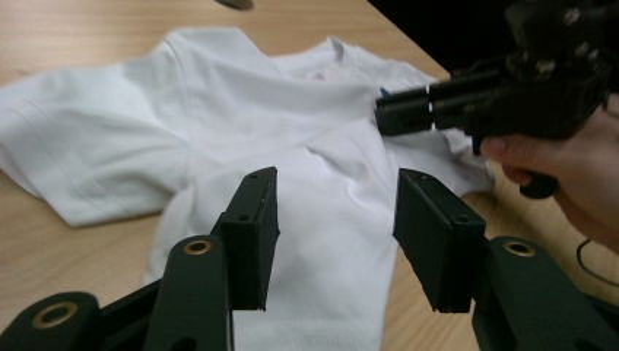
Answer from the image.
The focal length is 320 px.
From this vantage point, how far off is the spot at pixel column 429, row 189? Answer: It's roughly 8.6 cm from the lens.
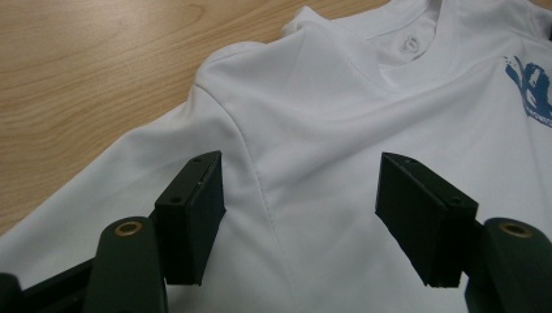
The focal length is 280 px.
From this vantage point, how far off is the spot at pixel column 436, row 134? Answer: It's roughly 15.1 cm from the lens.
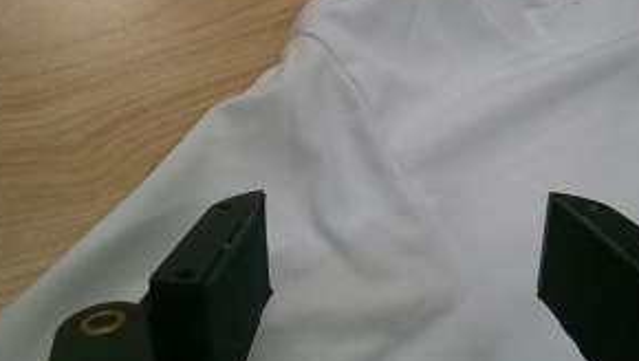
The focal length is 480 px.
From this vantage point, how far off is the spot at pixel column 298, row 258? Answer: It's roughly 12.2 cm from the lens.
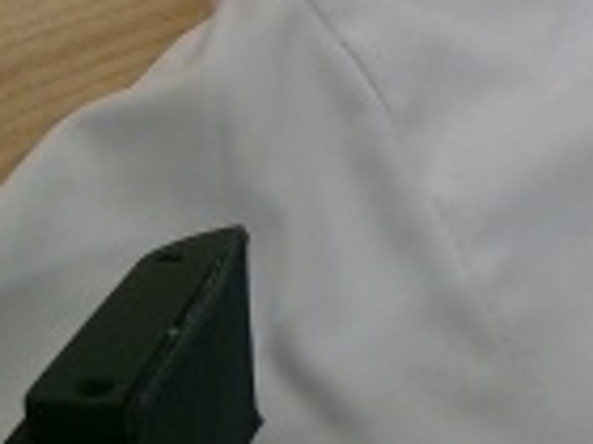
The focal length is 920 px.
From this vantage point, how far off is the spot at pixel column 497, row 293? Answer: It's roughly 13.1 cm from the lens.
